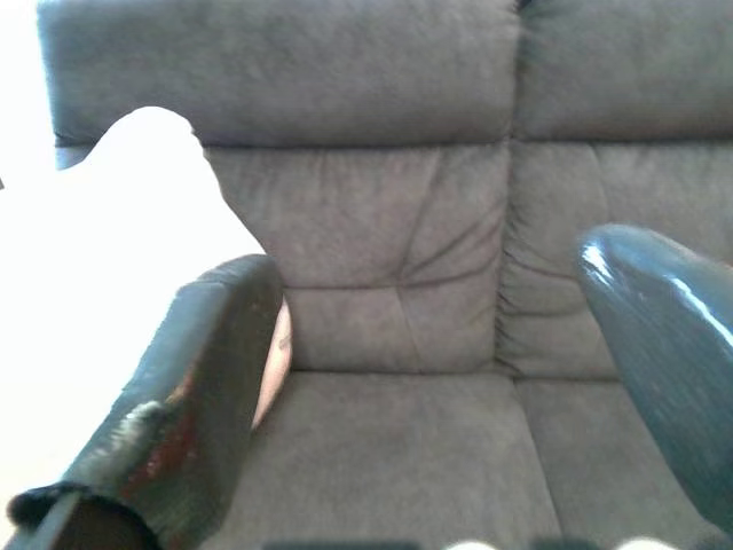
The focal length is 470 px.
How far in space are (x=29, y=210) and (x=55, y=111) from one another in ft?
1.284

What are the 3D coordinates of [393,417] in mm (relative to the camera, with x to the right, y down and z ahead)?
(31, 180, 559)

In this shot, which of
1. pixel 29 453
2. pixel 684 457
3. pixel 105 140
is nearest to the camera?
pixel 684 457

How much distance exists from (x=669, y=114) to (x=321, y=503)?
1.930 feet

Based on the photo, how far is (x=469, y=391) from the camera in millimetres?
610

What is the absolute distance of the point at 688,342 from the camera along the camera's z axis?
67 millimetres

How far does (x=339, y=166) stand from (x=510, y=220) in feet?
0.776

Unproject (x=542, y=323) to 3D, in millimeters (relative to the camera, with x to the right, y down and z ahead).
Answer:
(233, 74, 621)

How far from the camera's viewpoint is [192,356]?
0.063m

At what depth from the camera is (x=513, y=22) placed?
1.879 feet

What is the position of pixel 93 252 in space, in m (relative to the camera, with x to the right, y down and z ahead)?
(-0.216, -0.012, 0.366)

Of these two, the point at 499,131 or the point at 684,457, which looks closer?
the point at 684,457

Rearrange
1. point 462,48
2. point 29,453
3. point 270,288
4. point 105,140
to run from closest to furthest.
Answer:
point 270,288 < point 29,453 < point 105,140 < point 462,48

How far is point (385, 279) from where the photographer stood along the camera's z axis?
62.3 cm

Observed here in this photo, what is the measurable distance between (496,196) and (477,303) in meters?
0.144

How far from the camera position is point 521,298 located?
624 mm

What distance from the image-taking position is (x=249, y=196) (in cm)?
62.2

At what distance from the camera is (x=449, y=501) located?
1.500ft

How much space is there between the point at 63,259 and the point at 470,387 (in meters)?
0.480

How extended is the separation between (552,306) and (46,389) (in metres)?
0.551

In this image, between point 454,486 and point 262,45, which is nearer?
point 454,486

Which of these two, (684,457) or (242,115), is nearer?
(684,457)

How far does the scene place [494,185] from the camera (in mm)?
612
